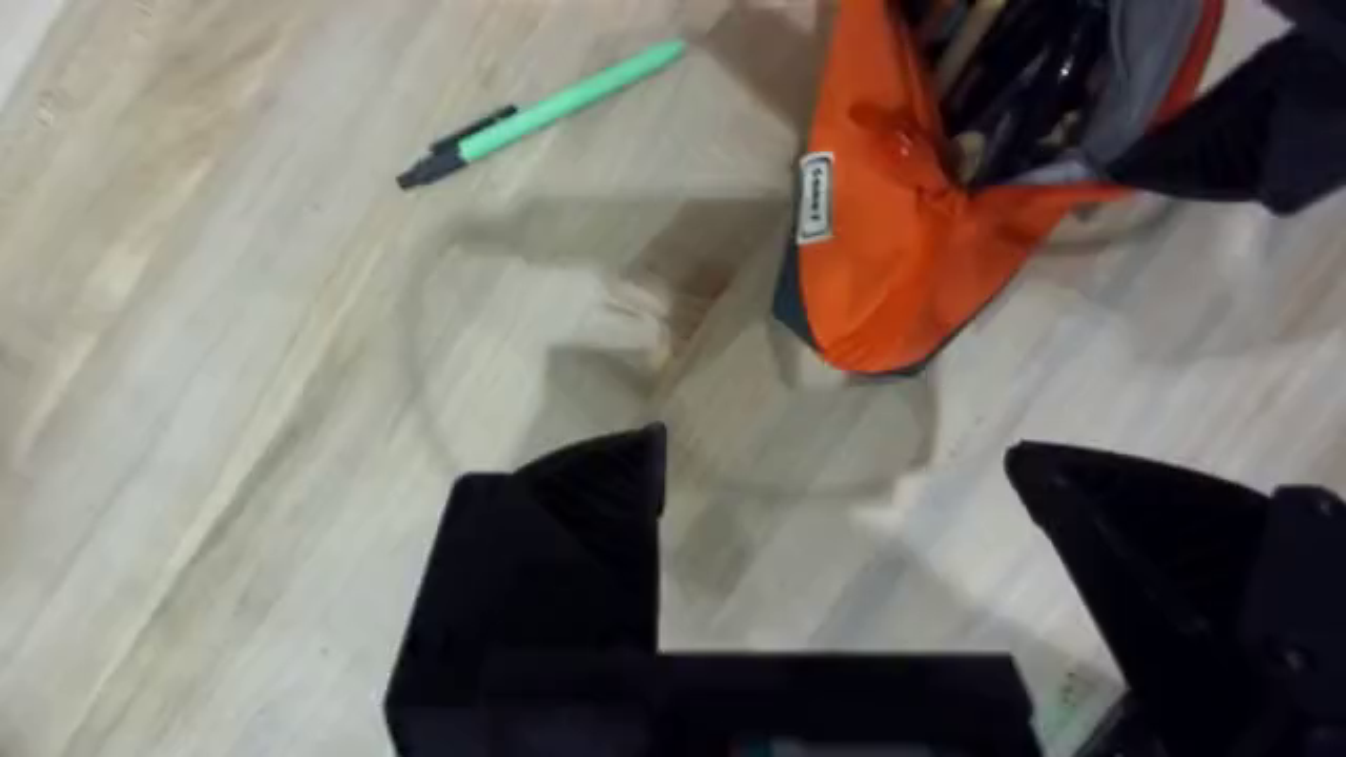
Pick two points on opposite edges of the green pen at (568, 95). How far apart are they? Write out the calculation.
Physical span ~ 14.5 cm
Opposite edges: (398, 181), (680, 39)
Span in the image = sqrt((680 - 398)**2 + (181 - 39)**2) = 316 px
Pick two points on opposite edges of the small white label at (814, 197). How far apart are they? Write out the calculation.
Physical span ~ 3.6 cm
Opposite edges: (814, 154), (814, 240)
Span in the image = 240 - 154 = 86 px
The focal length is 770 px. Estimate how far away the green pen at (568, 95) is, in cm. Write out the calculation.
Depth = focal length * physical span / span in the image = 770 * 14.5 / 316 = 35.3 cm
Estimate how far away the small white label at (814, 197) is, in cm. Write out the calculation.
Depth = focal length * physical span / span in the image = 770 * 3.6 / 86 = 32.2 cm
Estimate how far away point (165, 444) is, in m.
0.37
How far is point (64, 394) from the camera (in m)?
0.37
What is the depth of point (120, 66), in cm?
35.2
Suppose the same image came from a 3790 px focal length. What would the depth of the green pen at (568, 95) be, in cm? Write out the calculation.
Depth = focal length * physical span / span in the image = 3790 * 14.5 / 316 = 173.9 cm
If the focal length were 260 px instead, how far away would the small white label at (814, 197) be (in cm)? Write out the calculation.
Depth = focal length * physical span / span in the image = 260 * 3.6 / 86 = 10.9 cm
